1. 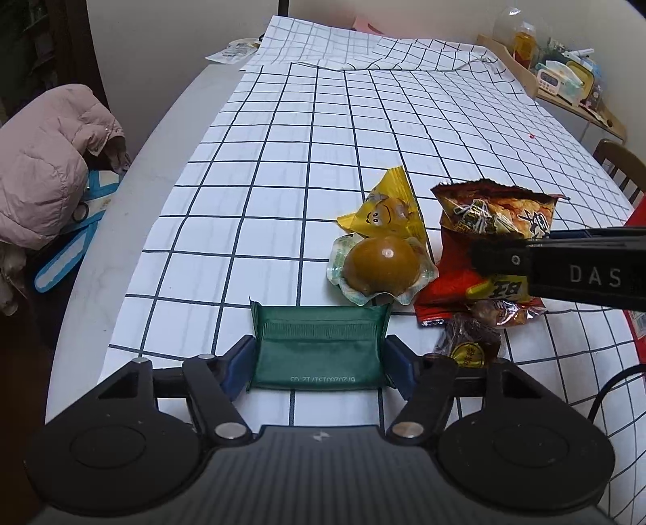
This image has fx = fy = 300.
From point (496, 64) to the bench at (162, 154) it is 84 cm.
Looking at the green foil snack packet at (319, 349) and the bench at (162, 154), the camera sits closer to the green foil snack packet.
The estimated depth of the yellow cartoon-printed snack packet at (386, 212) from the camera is 20 cm.
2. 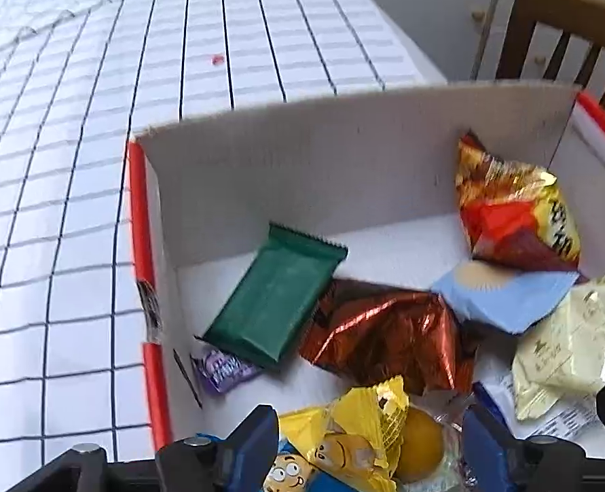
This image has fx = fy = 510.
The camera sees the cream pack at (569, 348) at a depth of 23 cm.
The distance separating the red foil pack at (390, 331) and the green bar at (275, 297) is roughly 7 cm.
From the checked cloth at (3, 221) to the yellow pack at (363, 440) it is 33 cm.
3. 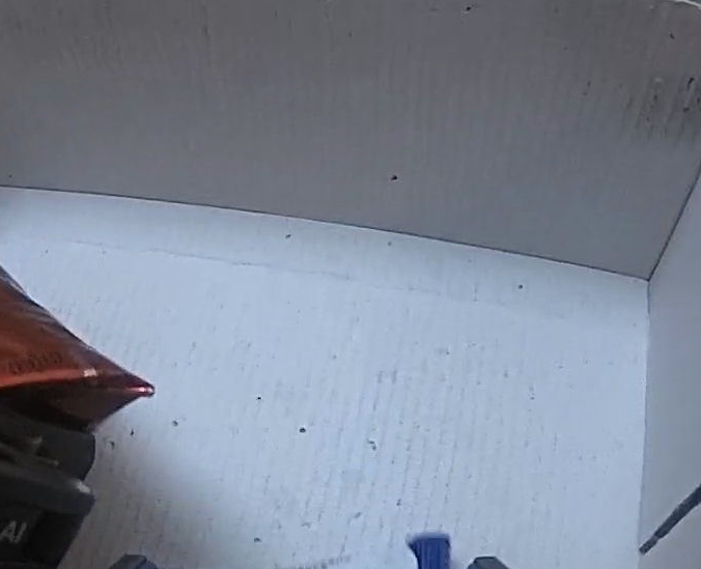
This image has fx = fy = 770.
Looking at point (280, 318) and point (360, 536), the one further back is point (280, 318).
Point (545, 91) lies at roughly 21 cm from the camera.
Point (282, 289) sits 26 cm from the camera.
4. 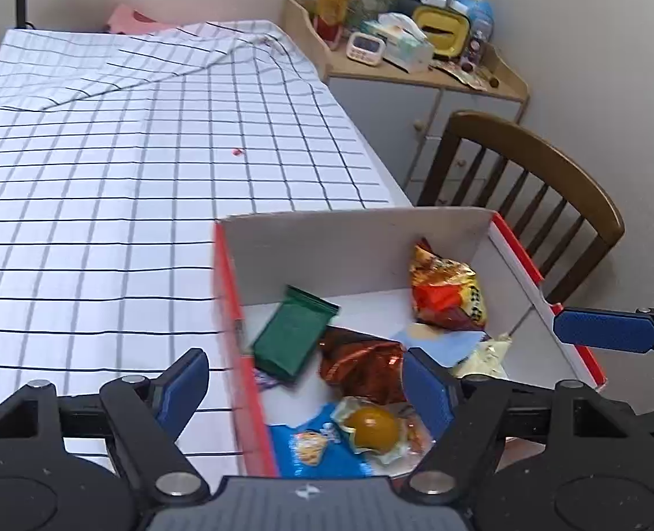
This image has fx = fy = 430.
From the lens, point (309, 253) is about 38 cm away.
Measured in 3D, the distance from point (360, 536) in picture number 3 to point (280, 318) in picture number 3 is 8 cm.
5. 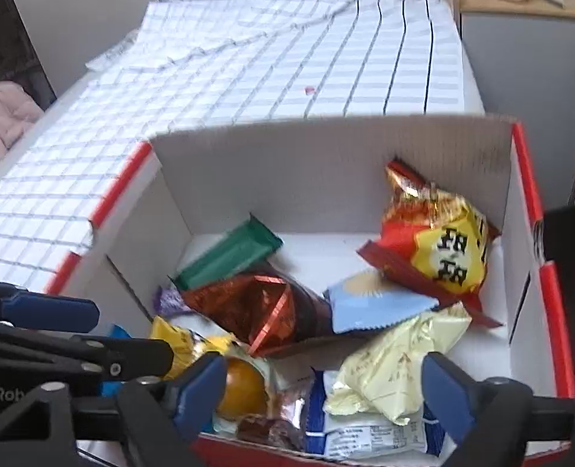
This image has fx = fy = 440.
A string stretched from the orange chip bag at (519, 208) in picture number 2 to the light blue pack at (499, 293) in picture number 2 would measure 5 cm.
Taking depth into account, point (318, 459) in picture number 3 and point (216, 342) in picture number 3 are 5 cm apart.
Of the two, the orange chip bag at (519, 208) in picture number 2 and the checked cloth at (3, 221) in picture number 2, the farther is the checked cloth.
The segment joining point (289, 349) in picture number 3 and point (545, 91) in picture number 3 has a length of 11 cm.
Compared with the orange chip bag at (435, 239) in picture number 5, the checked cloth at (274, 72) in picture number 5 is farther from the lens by 38 cm.
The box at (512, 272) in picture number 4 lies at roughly 40 cm from the camera.
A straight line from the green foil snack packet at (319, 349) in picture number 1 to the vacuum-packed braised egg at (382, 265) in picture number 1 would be 6 cm long.
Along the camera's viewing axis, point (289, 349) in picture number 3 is 24 cm out.
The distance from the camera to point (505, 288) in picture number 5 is 29 cm.
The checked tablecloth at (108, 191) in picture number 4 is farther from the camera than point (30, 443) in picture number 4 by 41 cm.
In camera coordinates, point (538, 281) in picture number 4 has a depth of 36 cm.
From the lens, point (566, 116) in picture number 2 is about 30 cm away.
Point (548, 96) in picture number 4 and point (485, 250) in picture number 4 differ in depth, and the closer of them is point (485, 250) in picture number 4.
